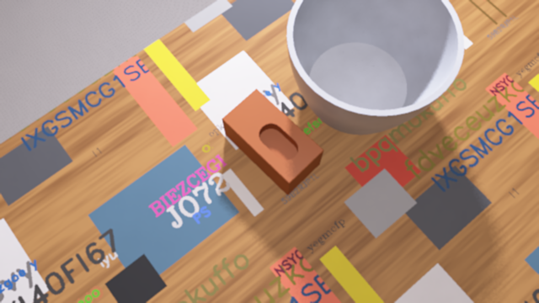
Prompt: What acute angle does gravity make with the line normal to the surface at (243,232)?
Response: 0°

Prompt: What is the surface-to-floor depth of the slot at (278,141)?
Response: 0.011 m

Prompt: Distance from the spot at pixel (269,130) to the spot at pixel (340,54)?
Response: 0.109 m

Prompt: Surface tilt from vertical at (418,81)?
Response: 17°

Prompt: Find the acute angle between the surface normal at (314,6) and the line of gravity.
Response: 81°

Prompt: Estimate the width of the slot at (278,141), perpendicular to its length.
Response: 0.020 m

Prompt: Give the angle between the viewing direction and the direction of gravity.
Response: 20°

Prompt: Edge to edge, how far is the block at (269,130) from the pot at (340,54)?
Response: 0.019 m

